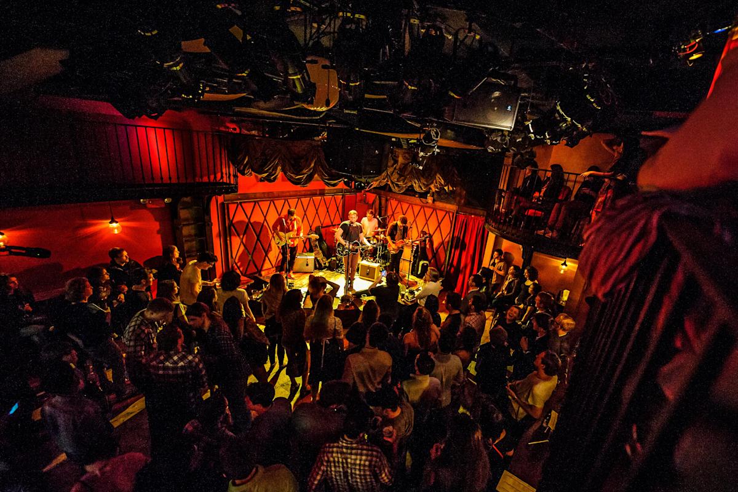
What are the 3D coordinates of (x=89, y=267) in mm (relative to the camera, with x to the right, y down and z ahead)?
(-5699, 433, 6004)

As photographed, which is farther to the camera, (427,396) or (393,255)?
(393,255)

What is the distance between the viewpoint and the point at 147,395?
2945mm

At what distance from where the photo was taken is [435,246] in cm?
1055

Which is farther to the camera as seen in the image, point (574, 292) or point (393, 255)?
point (393, 255)

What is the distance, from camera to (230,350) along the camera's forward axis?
3287 millimetres

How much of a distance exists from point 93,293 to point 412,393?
481 centimetres

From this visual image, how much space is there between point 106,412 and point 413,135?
732cm

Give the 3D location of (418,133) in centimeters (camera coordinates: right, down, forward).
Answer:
(102, -232, 606)

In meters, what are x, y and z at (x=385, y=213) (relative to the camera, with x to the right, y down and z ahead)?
(0.66, -1.31, 11.98)

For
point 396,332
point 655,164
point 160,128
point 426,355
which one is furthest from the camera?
point 160,128

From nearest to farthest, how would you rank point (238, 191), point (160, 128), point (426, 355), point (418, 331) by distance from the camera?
point (426, 355) → point (418, 331) → point (160, 128) → point (238, 191)

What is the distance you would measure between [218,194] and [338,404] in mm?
5872

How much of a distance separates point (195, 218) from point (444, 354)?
7.12m

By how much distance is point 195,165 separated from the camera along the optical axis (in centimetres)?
681

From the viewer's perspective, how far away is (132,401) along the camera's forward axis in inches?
164

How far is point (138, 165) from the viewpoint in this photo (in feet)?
19.4

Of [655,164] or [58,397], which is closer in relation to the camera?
[655,164]

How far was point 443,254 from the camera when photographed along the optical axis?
10344 mm

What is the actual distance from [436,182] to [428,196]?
980 mm

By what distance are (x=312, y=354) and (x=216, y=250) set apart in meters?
5.66

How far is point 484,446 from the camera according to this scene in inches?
111

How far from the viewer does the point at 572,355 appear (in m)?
3.67
